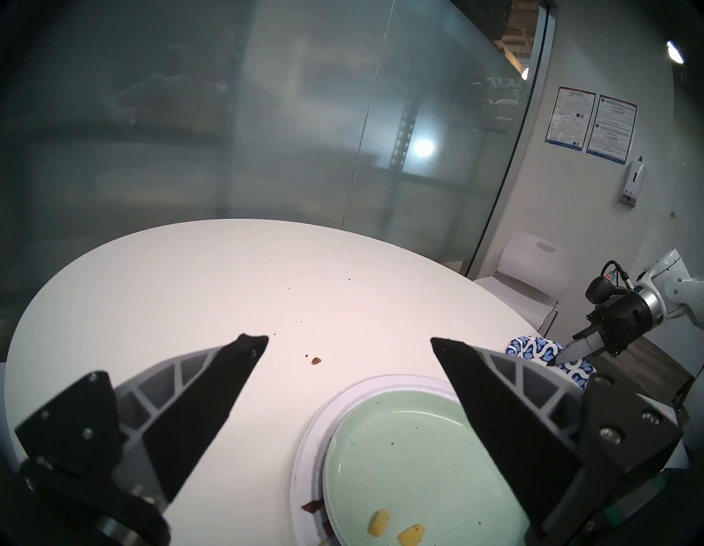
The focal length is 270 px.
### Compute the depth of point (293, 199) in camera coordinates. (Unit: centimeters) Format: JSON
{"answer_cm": 96.3}

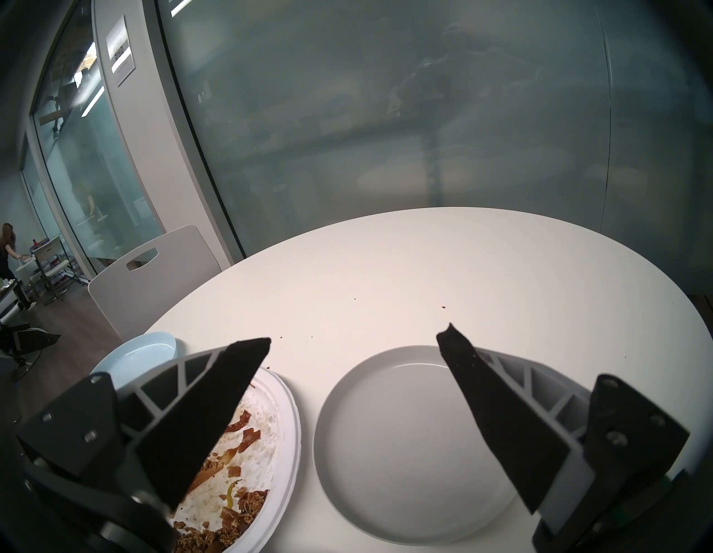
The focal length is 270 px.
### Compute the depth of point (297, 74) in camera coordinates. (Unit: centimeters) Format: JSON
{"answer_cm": 75.4}

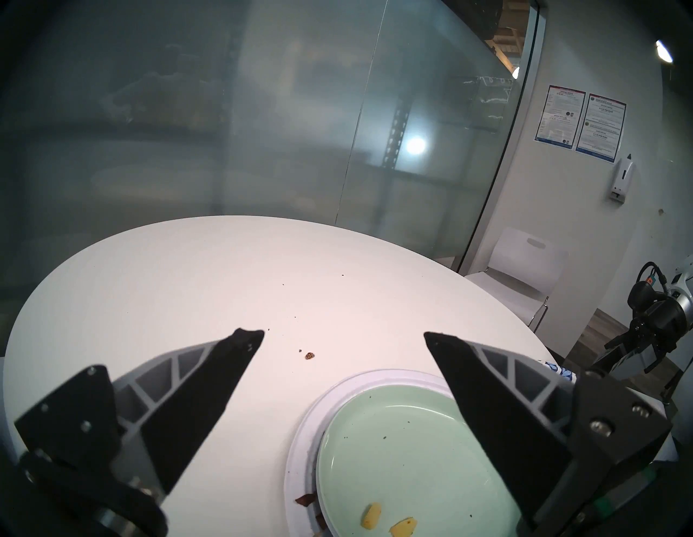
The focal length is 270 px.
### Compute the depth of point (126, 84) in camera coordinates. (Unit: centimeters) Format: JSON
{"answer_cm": 52.0}

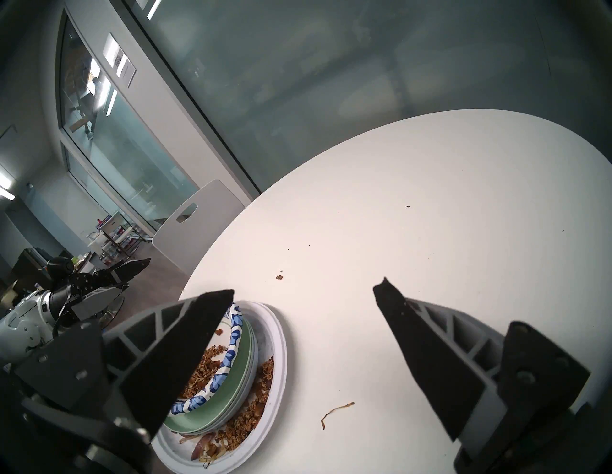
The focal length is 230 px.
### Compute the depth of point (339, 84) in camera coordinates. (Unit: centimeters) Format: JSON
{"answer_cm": 76.8}

